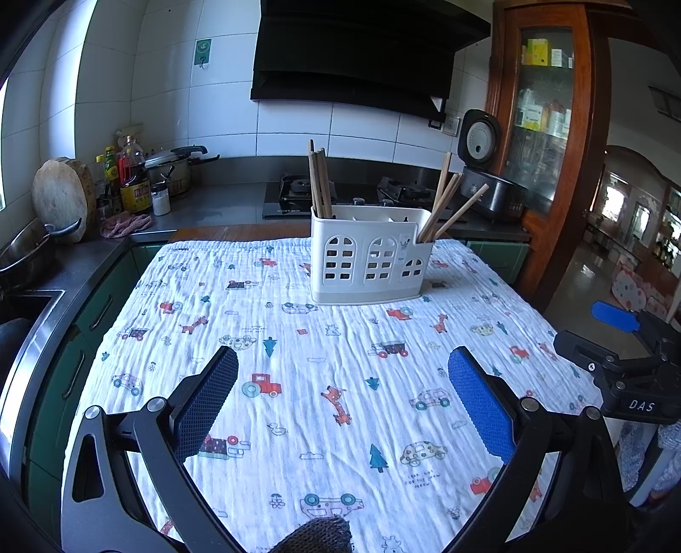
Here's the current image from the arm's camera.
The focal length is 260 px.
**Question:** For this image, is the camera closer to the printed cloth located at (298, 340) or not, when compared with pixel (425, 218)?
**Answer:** Yes.

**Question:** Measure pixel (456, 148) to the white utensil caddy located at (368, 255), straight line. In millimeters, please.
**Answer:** 1231 millimeters.

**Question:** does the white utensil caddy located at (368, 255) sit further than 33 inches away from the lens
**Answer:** No.

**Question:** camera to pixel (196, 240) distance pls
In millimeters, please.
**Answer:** 569 millimeters.

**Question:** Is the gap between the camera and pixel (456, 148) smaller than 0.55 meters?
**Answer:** No.

